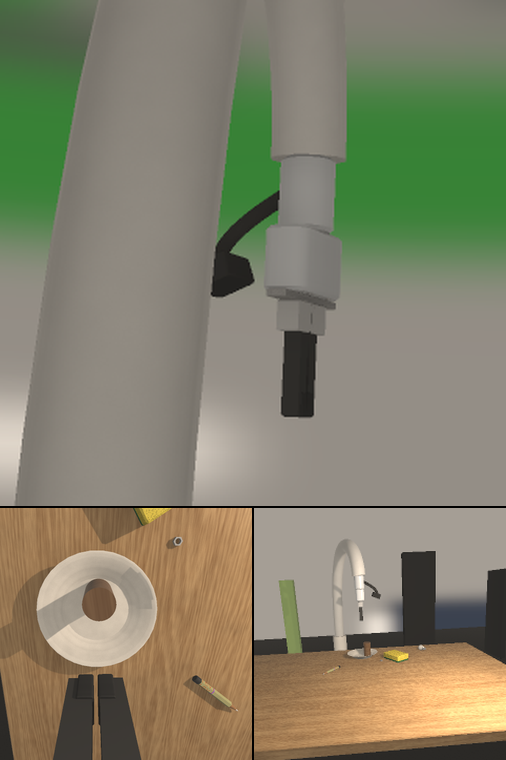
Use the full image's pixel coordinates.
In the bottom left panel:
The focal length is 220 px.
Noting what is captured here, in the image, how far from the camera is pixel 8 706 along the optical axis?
0.334 meters

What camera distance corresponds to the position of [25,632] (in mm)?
293

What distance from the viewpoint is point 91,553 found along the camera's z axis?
24.8cm

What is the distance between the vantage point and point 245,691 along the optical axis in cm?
37.7

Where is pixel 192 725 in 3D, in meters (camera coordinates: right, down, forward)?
(0.109, 0.155, 0.392)

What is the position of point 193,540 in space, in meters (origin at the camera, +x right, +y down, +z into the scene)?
(0.080, -0.113, 0.280)

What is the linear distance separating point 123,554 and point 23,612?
15.4 cm

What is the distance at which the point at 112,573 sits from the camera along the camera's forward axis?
0.889ft

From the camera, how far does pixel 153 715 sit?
0.374m

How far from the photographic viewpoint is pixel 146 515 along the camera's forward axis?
0.235 metres

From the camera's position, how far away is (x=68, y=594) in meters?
0.278

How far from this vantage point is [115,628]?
0.304m

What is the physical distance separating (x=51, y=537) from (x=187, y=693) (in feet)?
0.986

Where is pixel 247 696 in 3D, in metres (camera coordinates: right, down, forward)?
(0.188, 0.098, 0.380)
